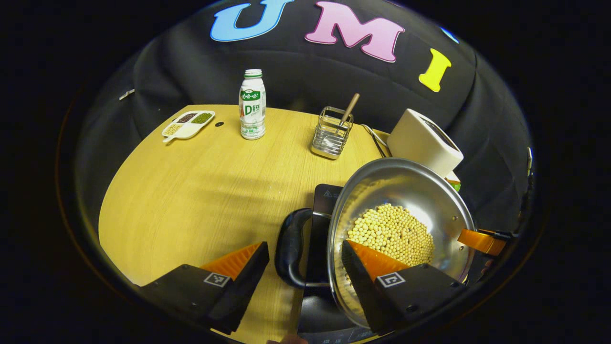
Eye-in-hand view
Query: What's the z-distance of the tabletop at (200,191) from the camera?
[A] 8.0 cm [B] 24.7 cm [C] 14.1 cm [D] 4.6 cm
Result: [B]
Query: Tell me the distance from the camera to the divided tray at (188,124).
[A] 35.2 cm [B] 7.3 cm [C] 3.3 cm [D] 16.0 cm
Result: [A]
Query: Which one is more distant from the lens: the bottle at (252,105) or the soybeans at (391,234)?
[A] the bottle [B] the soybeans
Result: [A]
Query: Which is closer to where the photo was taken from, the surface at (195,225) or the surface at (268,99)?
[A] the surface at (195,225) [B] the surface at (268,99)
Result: [A]
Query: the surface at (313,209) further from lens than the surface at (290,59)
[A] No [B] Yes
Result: [A]
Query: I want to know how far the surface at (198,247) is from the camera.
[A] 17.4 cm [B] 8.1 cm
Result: [A]
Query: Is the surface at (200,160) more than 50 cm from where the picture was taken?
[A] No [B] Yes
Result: [A]
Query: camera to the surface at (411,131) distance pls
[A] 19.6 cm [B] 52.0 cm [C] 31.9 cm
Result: [C]
